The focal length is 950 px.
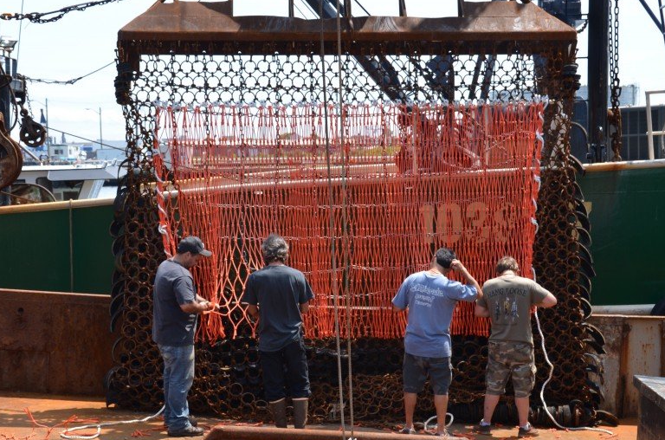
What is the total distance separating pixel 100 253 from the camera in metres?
12.2

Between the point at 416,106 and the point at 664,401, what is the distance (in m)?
4.13

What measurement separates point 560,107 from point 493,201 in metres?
1.16

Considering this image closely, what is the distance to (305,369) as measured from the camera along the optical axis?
329 inches

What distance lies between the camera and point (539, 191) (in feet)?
30.8

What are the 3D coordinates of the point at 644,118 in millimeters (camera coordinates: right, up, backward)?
(5799, 1888, -17811)

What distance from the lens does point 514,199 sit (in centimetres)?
922

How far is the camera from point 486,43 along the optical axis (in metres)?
9.27

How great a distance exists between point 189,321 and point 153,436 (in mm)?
1066

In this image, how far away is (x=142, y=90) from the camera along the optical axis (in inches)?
364

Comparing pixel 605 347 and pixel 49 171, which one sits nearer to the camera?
pixel 605 347

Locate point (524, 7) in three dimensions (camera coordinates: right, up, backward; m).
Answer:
(1.84, 2.04, -9.23)

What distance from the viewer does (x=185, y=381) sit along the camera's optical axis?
854 centimetres

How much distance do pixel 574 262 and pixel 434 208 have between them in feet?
4.84

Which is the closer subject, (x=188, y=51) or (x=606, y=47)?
(x=188, y=51)

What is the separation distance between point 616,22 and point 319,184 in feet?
20.3

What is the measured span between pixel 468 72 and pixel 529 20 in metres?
0.74

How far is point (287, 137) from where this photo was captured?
9292mm

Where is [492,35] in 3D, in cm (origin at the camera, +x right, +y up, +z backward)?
(151, 174, -905)

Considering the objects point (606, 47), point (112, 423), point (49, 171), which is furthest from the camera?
point (49, 171)

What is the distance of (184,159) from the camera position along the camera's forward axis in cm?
923

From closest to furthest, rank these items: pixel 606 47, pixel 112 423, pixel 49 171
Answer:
pixel 112 423
pixel 606 47
pixel 49 171
